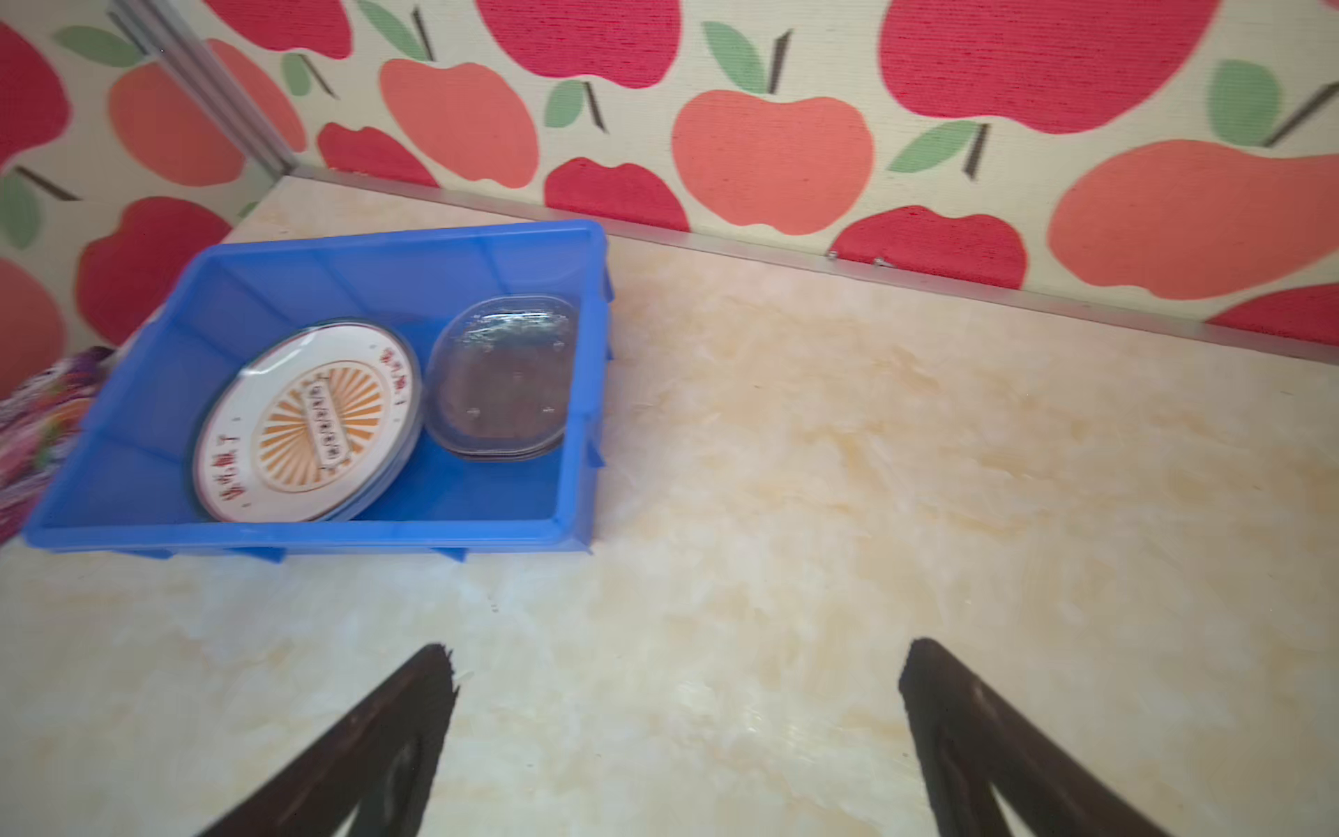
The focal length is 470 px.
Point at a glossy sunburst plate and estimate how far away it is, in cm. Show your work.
Position in the image: (309, 434)
Edges: (203, 425), (417, 418)
Span in the image = √((417 - 203)² + (425 - 418)²) = 214 px
Actual span ≈ 18.5 cm
Distance from the camera = focal length × actual span / span in the image = 470 × 18.5 / 214 = 40.6 cm
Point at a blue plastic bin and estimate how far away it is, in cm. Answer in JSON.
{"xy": [402, 280], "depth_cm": 42.8}
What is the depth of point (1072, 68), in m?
0.320
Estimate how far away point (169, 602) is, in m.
0.370
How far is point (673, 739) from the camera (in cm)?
30.1
